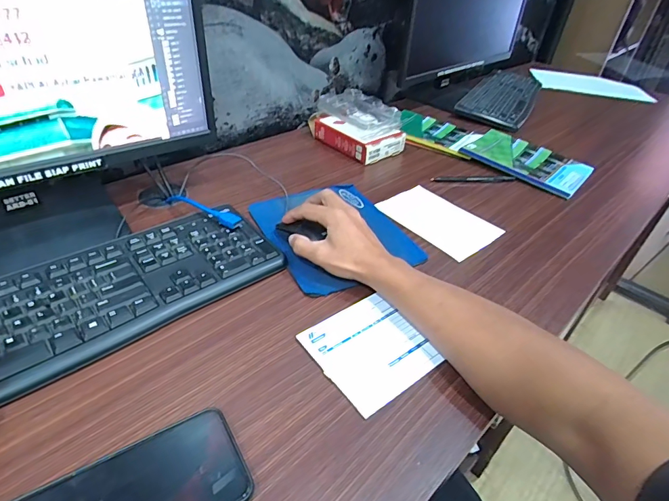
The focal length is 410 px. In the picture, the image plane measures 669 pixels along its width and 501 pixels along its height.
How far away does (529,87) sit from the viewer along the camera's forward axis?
113.5 cm

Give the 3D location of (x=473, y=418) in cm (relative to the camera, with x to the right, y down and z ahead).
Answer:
(12.3, 14.8, 36.0)

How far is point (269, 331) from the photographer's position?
0.414 meters

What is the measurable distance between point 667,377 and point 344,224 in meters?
1.379

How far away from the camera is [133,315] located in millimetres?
401

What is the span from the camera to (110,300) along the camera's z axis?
41.0cm

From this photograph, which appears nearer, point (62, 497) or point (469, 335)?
point (62, 497)

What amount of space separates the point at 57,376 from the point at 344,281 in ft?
0.954

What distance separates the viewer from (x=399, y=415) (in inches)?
13.95

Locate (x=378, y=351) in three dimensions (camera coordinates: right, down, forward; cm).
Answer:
(4.4, 10.0, 40.7)

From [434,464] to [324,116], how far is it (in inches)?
24.81

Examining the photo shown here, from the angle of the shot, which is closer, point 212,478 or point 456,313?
point 212,478

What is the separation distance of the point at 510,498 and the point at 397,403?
0.918 meters

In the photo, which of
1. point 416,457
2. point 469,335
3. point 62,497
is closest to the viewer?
point 62,497

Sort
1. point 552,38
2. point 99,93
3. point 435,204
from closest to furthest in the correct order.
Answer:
point 99,93, point 435,204, point 552,38

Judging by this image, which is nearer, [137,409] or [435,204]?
[137,409]

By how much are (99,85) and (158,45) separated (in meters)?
0.085

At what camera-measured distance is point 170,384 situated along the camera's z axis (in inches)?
14.31

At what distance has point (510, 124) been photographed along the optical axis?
912 millimetres

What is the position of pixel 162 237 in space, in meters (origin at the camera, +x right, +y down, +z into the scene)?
(-0.209, -0.016, 0.495)

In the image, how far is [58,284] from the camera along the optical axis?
42.2 centimetres

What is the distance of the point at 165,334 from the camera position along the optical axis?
1.305ft
